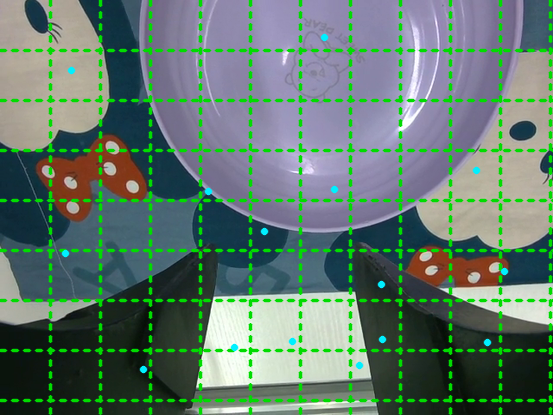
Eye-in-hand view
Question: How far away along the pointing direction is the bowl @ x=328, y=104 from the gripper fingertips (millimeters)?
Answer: 103

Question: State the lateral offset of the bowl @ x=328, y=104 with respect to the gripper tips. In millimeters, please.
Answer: 28 right

